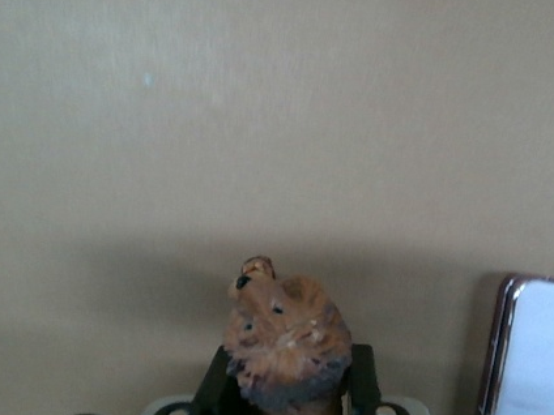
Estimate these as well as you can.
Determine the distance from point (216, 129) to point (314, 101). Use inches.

Approx. 1.5 inches.

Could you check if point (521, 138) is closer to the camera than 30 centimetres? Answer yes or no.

Yes.

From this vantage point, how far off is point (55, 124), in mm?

Approx. 189 millimetres.

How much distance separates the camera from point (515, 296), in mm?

Approx. 183 millimetres.

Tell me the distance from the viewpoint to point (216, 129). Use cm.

Approx. 19.0 centimetres.

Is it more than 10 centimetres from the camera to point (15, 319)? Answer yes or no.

Yes.

